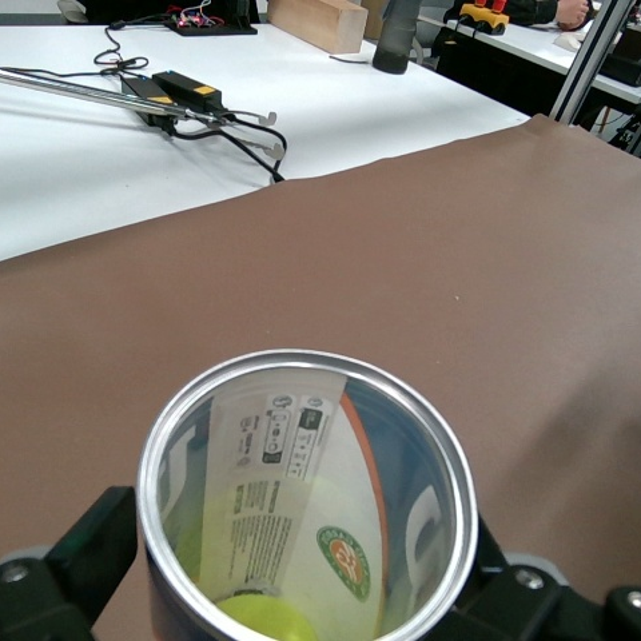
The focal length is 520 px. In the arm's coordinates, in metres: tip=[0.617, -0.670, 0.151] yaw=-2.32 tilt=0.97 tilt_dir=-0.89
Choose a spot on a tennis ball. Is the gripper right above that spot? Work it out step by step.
Tennis ball: pixel (262, 613)
Going straight down, the gripper lands at: (264, 611)
Error right in the image ≈ 0.000 m
Error up in the image ≈ 0.000 m
Image right, in the arm's axes = (cos(yaw), sin(yaw)) = (cos(-2.32), sin(-2.32)) = (-0.681, -0.732)
Image up, in the arm's axes = (-sin(yaw), cos(yaw)) = (0.732, -0.681)
Move = error right * image right + error up * image up = 0.000 * (-0.681, -0.732) + 0.000 * (0.732, -0.681) = (0.000, 0.000) m
Target = tip + move = (0.617, -0.670) + (0.000, 0.000) = (0.617, -0.670) m
Length of the move = sqrt(0.000^2 + 0.000^2) = 0.000 m
Lined up (within 0.02 m)? 0.000 < 0.02, so yes
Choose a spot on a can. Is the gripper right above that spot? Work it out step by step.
Can: pixel (307, 510)
Going straight down, the gripper lands at: (264, 611)
Error right in the image ≈ 0.009 m
Error up in the image ≈ 0.014 m
Image right, in the arm's axes = (cos(yaw), sin(yaw)) = (cos(-2.32), sin(-2.32)) = (-0.681, -0.732)
Image up, in the arm's axes = (-sin(yaw), cos(yaw)) = (0.732, -0.681)
Move = error right * image right + error up * image up = 0.009 * (-0.681, -0.732) + 0.014 * (0.732, -0.681) = (0.004, -0.016) m
Target = tip + move = (0.617, -0.670) + (0.004, -0.016) = (0.621, -0.686) m
Length of the move = sqrt(0.004^2 + (-0.016)^2) = 0.016 m
Lined up (within 0.02 m)? 0.016 < 0.02, so yes
